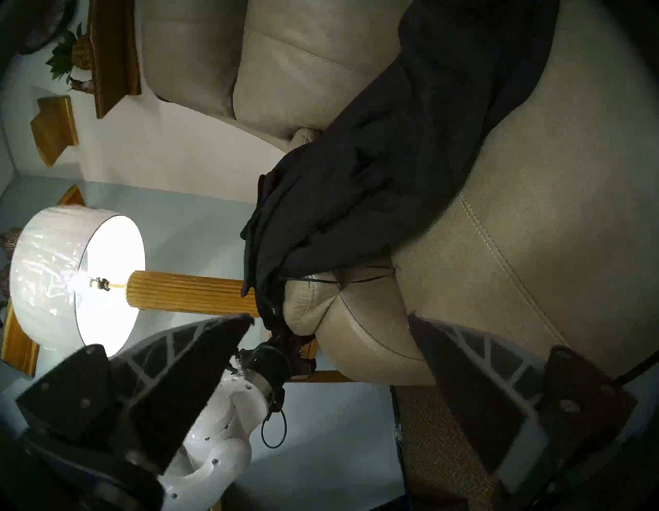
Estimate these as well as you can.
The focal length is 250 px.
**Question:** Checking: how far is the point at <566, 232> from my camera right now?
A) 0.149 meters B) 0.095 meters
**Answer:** A

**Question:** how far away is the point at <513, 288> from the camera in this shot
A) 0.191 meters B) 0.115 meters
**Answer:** A

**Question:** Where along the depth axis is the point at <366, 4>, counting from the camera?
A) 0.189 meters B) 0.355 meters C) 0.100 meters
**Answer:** B

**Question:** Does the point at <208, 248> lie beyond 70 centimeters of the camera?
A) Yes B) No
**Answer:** A

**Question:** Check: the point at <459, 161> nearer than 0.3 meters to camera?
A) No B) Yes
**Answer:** B

